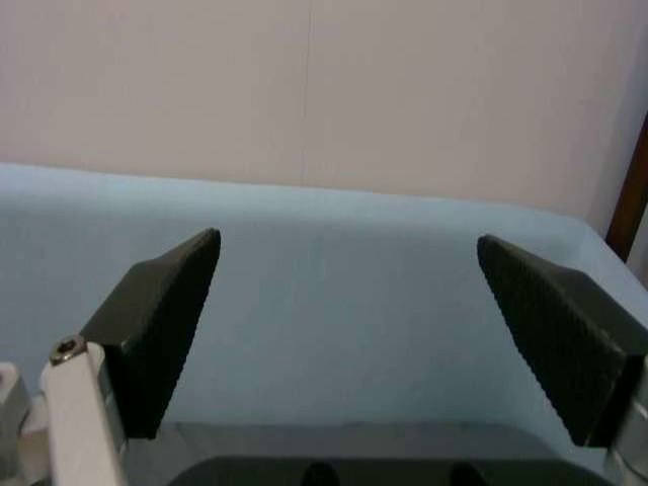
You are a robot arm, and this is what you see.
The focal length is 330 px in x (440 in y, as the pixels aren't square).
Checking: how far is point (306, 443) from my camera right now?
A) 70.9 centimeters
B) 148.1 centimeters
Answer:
A
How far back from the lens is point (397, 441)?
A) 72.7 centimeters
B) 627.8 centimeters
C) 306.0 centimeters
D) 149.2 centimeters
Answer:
A
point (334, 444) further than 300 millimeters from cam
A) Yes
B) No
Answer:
A
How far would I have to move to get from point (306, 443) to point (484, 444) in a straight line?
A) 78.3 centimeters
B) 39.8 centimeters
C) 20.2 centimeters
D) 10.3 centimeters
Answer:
B
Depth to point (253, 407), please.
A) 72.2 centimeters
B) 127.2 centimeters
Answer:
A
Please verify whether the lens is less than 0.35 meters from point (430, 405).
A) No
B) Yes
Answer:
A
